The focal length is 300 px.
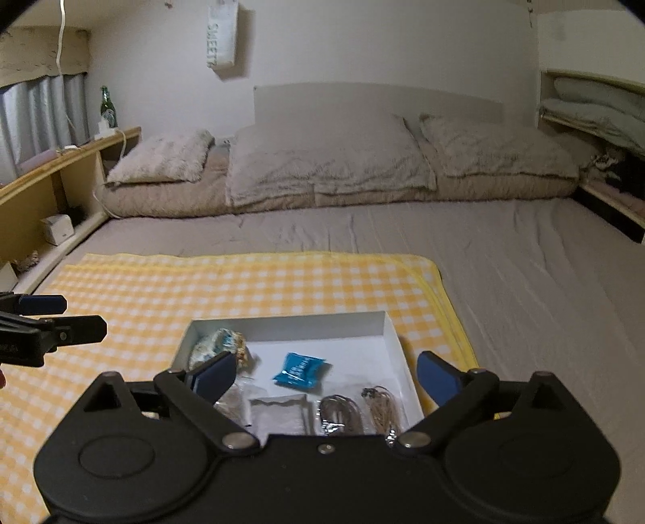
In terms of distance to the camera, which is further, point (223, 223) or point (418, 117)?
point (418, 117)

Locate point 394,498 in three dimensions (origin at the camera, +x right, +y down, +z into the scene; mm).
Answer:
(11, 37, 40)

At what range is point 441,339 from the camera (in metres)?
0.464

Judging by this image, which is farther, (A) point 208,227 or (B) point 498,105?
(B) point 498,105

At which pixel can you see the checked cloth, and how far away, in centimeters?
[242,282], 61.3 centimeters

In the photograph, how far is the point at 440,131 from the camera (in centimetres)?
104.2

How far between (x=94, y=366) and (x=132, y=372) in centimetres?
8.9

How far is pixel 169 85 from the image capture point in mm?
975

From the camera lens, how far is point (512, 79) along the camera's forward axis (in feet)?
3.324

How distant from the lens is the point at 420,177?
0.930 metres

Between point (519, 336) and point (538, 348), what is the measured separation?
4.5 cm

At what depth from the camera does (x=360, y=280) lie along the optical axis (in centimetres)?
60.9

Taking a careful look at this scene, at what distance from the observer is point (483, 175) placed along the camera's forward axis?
3.074 feet

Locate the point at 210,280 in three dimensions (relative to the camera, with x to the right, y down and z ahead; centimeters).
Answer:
(-25.8, 0.2, 62.3)

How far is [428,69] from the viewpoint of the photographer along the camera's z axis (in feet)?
3.340

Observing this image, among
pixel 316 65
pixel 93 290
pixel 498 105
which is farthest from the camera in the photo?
pixel 498 105

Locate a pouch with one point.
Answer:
[220,347]

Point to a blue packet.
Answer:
[300,371]

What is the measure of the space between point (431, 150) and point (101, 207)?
4.229 ft

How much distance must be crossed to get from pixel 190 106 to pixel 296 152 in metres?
0.599

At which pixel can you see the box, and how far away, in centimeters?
(393,337), 42.2 centimeters
